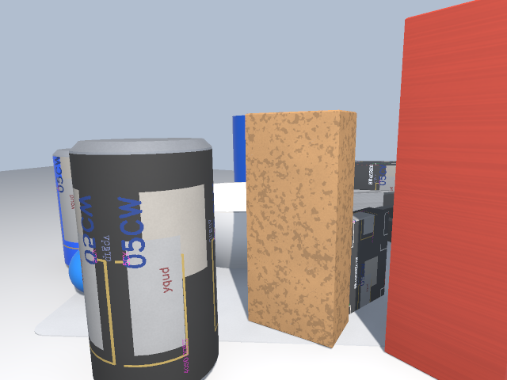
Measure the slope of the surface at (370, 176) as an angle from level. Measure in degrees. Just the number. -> 90
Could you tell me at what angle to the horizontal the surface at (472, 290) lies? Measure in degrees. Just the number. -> 90
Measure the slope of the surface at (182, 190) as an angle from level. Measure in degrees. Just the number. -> 90
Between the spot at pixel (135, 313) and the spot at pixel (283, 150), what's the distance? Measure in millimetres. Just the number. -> 112
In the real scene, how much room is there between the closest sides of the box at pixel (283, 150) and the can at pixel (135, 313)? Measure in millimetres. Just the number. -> 30
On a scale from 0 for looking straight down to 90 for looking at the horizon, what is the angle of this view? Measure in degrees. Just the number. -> 80
